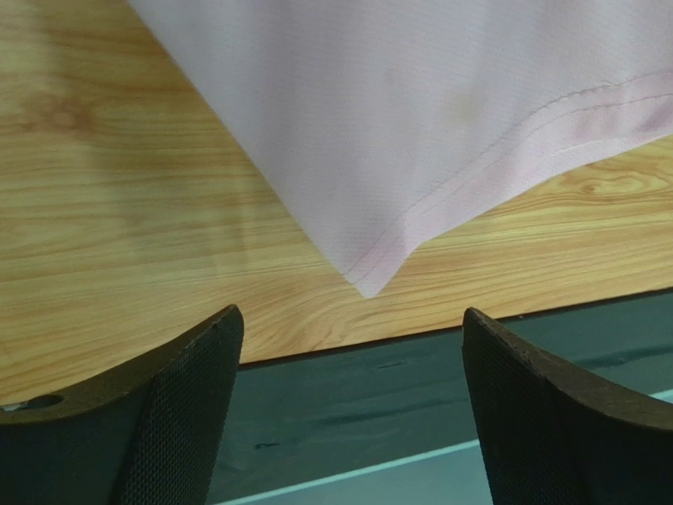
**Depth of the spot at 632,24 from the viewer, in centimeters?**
Approx. 13.9 cm.

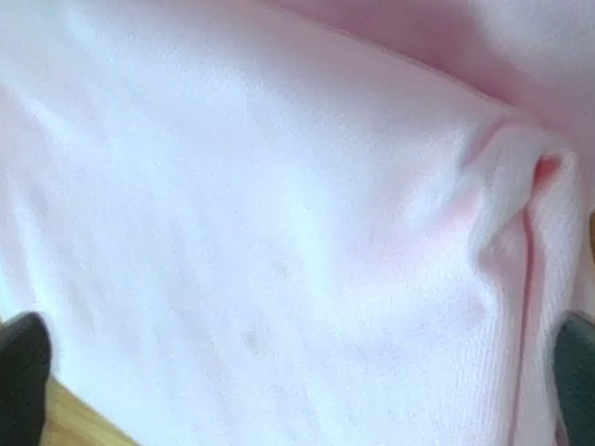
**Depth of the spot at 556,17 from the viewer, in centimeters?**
Approx. 17.5 cm.

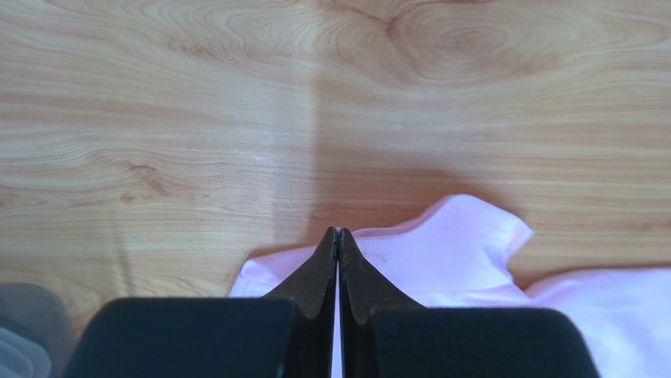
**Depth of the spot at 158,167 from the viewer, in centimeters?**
Approx. 19.5 cm.

